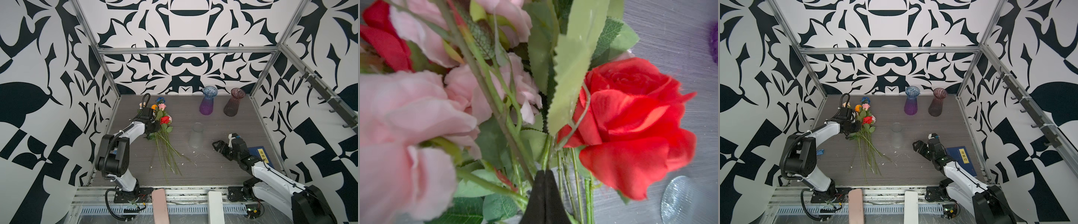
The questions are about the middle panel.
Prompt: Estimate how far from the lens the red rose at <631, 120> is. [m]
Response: Roughly 0.068 m.

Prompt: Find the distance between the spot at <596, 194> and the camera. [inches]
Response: Roughly 6.7 in.

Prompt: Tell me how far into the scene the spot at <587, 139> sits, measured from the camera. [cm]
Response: Roughly 7.9 cm.

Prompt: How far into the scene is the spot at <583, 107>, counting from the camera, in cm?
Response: Roughly 7.9 cm.

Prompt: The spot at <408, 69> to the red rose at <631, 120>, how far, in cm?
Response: Roughly 13.5 cm.

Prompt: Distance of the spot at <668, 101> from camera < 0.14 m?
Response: Yep.

